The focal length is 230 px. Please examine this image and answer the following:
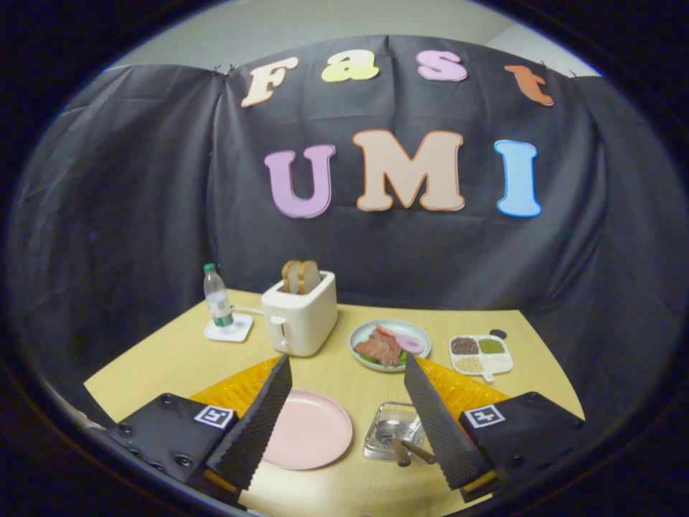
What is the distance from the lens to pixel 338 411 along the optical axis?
332 millimetres

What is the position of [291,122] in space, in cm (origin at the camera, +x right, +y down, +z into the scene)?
(-21.1, -60.2, 74.5)

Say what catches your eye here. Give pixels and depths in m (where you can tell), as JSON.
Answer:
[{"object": "pink plate", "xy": [309, 429], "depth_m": 0.300}, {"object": "wire cutlery holder", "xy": [393, 429]}]

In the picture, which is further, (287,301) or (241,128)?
(241,128)

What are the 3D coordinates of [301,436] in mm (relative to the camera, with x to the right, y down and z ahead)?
(-79, 348, 283)

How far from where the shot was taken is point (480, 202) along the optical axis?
2.042ft

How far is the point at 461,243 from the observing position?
0.679 metres

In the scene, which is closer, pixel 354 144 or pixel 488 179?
pixel 488 179

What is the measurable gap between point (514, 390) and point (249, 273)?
1063mm

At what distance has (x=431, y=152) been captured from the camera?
2.064ft

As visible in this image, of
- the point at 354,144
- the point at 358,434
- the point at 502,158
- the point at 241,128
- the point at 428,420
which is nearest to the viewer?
the point at 428,420

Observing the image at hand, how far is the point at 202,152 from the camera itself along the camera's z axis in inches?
34.76

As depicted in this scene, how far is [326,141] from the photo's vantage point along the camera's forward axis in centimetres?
72.7

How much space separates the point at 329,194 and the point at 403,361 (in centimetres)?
62.8

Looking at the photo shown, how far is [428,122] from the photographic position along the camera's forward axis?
60.2 cm

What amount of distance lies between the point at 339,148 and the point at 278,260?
1.757 ft

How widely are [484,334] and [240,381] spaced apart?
0.630 m

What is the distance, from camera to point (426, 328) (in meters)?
0.608
